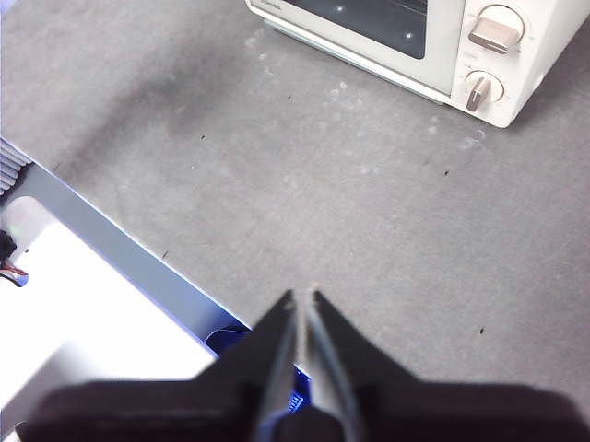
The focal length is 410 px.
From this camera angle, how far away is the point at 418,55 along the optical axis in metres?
0.425

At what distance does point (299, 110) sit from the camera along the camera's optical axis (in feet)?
1.725

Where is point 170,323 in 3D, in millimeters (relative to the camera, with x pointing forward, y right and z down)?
(465, -148, 116)

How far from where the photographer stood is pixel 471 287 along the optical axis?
0.407 m

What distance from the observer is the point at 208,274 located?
474mm

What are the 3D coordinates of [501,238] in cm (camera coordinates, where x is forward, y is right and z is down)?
(41.7, 19.8, 1.9)

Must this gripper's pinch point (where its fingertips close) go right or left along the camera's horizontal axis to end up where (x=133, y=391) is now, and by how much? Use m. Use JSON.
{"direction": "left", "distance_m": 0.022}

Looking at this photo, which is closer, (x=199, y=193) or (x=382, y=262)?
(x=382, y=262)

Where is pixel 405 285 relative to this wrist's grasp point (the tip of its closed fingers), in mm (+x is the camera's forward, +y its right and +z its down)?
(288, 104, 42)

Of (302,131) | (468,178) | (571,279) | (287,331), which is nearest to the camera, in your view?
(287,331)

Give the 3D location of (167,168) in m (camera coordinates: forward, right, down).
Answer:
(0.539, -0.175, -0.066)

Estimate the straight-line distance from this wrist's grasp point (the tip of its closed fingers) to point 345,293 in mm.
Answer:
307

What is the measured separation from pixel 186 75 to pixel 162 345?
366 millimetres

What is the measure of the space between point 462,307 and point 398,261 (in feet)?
0.242

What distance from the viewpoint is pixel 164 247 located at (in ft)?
1.636

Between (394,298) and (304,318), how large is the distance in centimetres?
31.8

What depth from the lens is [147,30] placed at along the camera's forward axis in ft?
2.088

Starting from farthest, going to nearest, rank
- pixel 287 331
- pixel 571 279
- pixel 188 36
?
pixel 188 36
pixel 571 279
pixel 287 331

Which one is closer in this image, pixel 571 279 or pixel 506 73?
pixel 506 73

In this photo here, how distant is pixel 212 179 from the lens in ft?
1.699

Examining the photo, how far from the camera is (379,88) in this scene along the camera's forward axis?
0.510 meters

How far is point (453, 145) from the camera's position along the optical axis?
1.520 ft

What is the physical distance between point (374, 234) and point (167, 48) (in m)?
0.420

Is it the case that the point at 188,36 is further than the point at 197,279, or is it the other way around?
the point at 188,36

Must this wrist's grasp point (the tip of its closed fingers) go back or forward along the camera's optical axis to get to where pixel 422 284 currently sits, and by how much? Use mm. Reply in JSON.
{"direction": "forward", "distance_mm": 285}

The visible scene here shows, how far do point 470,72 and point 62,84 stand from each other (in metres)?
0.582

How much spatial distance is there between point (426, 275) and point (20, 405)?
46.7 cm
